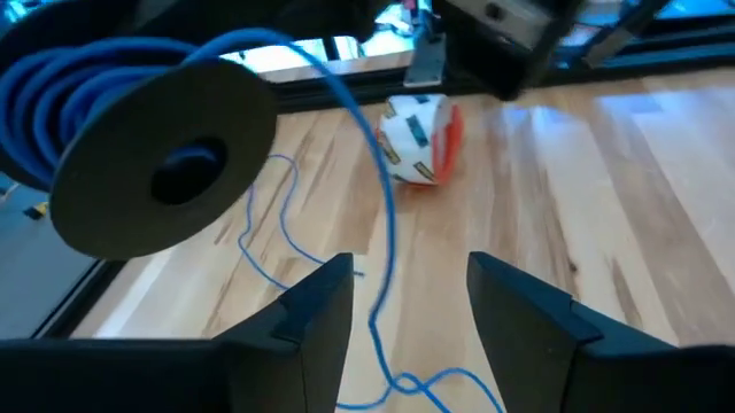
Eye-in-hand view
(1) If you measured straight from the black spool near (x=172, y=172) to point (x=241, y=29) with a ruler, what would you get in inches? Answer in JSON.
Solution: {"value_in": 1.9}
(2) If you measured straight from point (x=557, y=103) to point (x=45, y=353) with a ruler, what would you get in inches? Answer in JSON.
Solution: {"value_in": 19.8}
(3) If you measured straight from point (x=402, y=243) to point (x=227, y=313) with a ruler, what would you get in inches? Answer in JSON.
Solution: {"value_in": 6.6}
